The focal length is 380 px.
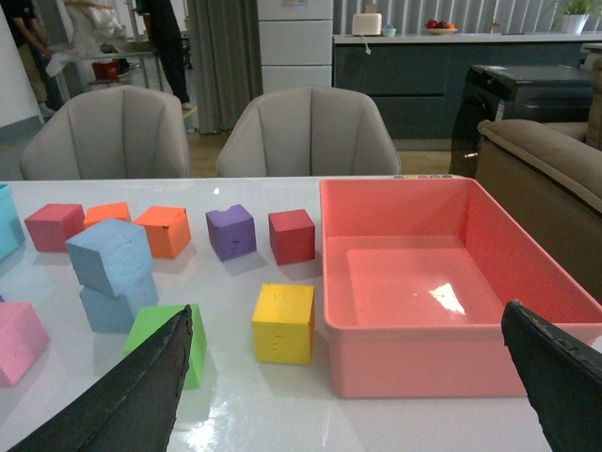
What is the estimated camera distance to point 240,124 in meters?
1.003

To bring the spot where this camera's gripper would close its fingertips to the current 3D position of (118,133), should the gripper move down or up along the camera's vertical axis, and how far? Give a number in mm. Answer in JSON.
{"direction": "up", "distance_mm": 300}

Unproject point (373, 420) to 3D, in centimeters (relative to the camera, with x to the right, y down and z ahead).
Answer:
(6.9, 18.1, 35.5)

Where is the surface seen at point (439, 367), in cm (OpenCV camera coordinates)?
(12.6, 12.5, 34.0)

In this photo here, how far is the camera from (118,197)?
81.1cm

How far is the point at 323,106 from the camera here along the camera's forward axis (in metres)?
1.041

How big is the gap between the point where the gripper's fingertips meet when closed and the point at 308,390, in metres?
0.317

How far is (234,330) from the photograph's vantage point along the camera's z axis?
46.0 centimetres

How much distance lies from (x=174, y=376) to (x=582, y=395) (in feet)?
0.285

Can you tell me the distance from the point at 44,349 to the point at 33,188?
584mm

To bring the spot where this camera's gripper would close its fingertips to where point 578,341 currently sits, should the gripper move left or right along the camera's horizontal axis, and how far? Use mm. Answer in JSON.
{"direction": "right", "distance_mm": 52}

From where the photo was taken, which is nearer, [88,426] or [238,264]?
[88,426]

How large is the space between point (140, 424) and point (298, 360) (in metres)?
0.346

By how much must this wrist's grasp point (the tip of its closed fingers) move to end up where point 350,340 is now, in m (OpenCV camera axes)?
(0.034, 0.071, 0.219)

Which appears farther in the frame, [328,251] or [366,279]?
[328,251]

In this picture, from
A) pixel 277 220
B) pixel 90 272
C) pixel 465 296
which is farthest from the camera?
pixel 277 220

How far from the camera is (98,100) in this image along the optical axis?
1.039 metres

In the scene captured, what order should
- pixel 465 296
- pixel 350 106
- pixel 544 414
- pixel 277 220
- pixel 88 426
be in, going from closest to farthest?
pixel 88 426 < pixel 544 414 < pixel 465 296 < pixel 277 220 < pixel 350 106

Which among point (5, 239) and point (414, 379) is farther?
point (5, 239)

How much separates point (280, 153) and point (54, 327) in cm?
73.1

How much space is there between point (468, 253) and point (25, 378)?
0.603 meters

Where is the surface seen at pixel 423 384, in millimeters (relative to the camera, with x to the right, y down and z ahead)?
(116, 147, 355)

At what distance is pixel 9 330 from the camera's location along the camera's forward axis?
1.261ft

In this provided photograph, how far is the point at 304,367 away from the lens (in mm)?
408

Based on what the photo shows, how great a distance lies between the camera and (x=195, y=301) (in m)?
0.508

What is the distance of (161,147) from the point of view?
1.014 metres

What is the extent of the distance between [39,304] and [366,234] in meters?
0.496
